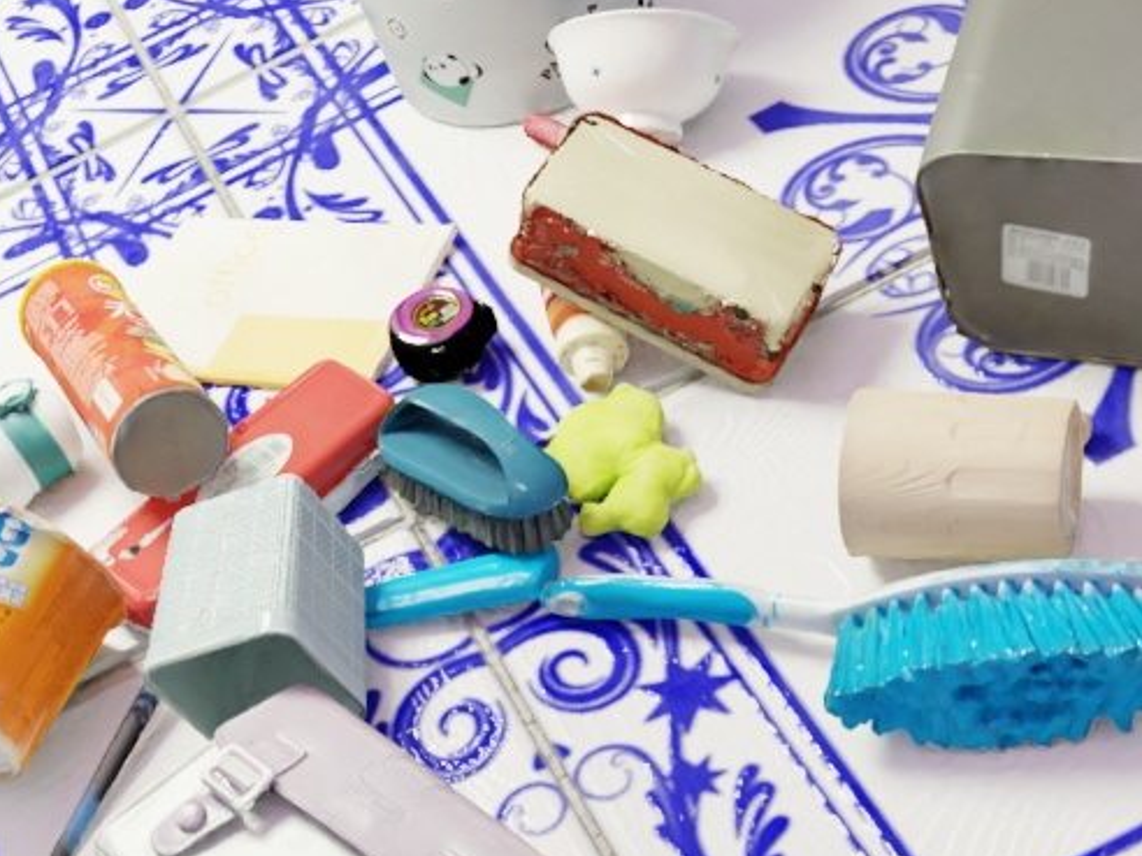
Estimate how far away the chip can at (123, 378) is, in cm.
125.6
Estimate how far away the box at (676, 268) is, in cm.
116.7
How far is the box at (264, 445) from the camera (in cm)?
121.5
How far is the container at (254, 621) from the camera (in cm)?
110.0
